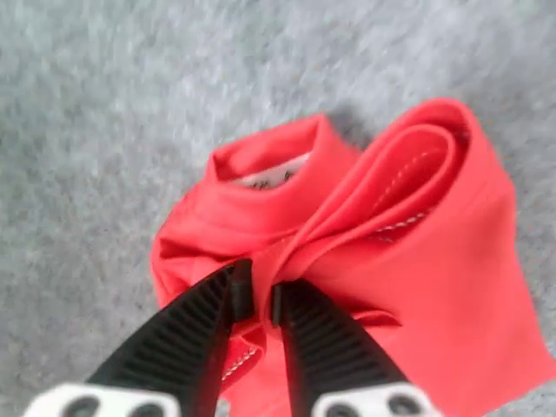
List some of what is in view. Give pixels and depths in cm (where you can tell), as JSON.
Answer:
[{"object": "white label", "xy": [271, 179], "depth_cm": 15.4}, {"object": "red shirt", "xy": [418, 261]}]

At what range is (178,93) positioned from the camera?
6.02 inches

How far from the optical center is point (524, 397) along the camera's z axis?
0.216 metres

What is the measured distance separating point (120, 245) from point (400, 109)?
0.135m

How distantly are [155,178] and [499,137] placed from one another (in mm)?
144

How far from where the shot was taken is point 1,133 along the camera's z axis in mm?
159

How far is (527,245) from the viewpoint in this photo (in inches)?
7.09

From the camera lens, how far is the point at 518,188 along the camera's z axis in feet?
0.555

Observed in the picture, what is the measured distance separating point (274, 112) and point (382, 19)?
0.052m

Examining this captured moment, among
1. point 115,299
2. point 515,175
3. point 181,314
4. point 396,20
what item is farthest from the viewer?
point 115,299

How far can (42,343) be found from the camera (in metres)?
0.200

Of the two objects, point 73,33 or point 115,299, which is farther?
point 115,299

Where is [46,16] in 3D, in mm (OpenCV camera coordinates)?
(-87, -70, 142)

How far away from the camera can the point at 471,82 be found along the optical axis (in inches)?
5.98

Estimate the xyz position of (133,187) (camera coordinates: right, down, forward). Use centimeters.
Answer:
(-6.6, -0.9, 16.8)

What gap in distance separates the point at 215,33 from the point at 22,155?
95 mm

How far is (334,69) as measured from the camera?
0.150 metres

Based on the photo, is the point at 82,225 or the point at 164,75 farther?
the point at 82,225
